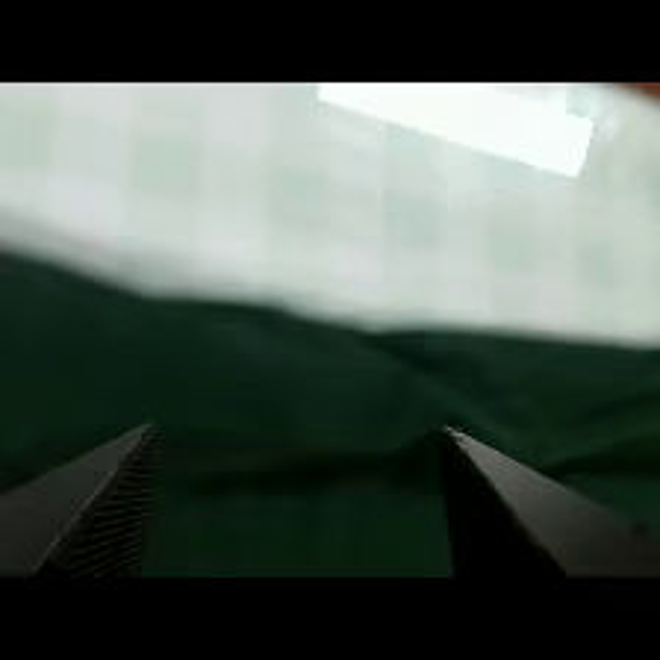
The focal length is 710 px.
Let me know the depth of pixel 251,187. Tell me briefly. The image puts pixel 251,187 at a depth of 0.387 meters.
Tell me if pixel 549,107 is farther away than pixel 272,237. yes
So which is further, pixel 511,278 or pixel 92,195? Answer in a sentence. Between pixel 92,195 and pixel 511,278, the one that lies farther from the camera is pixel 511,278.
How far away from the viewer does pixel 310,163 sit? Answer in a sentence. In this image, the depth of pixel 310,163 is roughly 0.405 meters.
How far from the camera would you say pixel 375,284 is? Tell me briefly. The range from the camera to pixel 375,284 is 0.410 meters.
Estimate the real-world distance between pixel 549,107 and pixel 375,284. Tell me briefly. Between pixel 549,107 and pixel 375,284, the distance is 0.199 meters.
